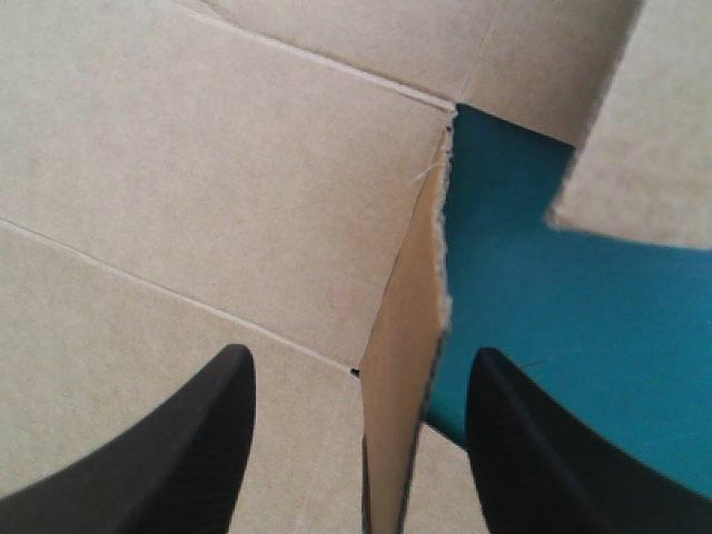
Which one is deeper in the image, the spot at pixel (366, 108) or the spot at pixel (606, 497)? Use a full sentence.
Answer:
Depth comparison of the spot at pixel (606, 497) and the spot at pixel (366, 108): the farther is the spot at pixel (366, 108).
Work out which of the spot at pixel (249, 204) and the spot at pixel (610, 503) is closer to the camera. Use a full sentence.
Answer:
In this photo, of the spot at pixel (249, 204) and the spot at pixel (610, 503), the one closer to the camera is the spot at pixel (610, 503).
Please compute the straight-line distance between the spot at pixel (249, 204) and the spot at pixel (428, 453). I need it in m. Use a full sentence.
Answer:
The direct distance between the spot at pixel (249, 204) and the spot at pixel (428, 453) works out to 0.114 m.
Guess how far the spot at pixel (197, 237) is from the lens. I need it in m. Use a full sentence.
Answer:
The image puts the spot at pixel (197, 237) at a depth of 0.198 m.
Guess how far the spot at pixel (428, 453) is from the lens. I need it in m. Use a full sentence.
Answer:
The camera is separated from the spot at pixel (428, 453) by 0.207 m.
